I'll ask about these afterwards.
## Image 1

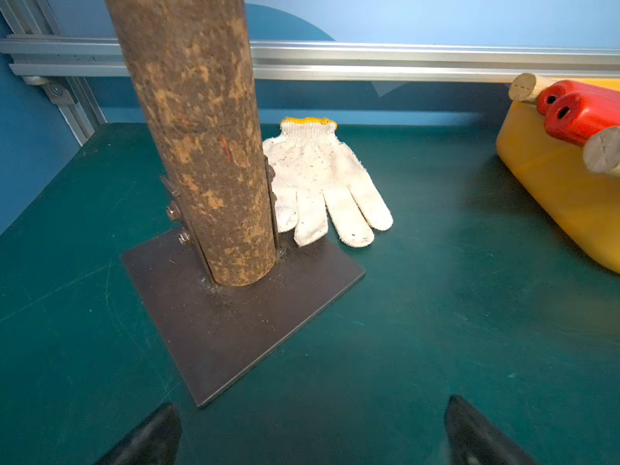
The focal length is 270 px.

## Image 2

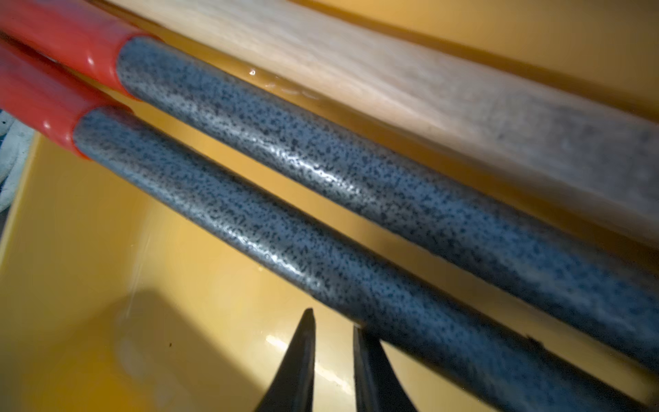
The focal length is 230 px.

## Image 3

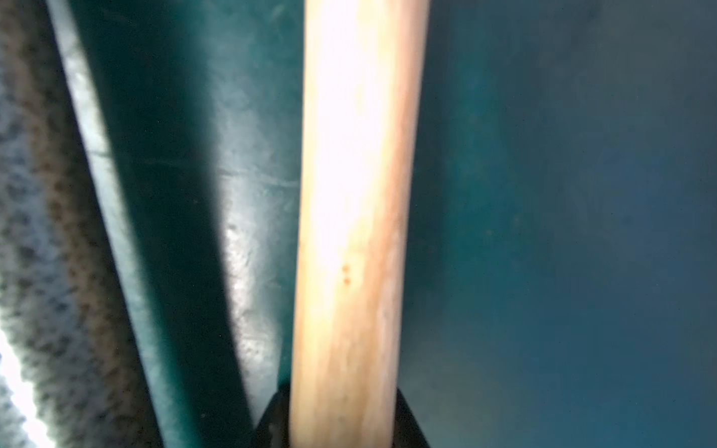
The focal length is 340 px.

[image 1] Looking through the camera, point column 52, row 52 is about 29.8 cm away.
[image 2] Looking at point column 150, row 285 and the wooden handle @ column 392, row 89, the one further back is point column 150, row 285.
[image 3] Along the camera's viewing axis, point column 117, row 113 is 6.7 cm out.
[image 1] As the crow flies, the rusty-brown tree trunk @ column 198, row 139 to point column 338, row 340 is 13.3 cm.
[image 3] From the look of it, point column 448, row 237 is 8.1 cm from the camera.
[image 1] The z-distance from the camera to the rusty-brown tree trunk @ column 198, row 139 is 11.7 cm.
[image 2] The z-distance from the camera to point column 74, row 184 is 12.6 cm.
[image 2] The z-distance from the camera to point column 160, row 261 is 16.4 cm.
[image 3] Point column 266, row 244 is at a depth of 7.7 cm.
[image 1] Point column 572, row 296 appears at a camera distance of 20.0 cm.
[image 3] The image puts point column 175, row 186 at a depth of 7.2 cm.
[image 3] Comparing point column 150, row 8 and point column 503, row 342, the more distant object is point column 503, row 342.
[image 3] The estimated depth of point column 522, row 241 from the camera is 8.3 cm.
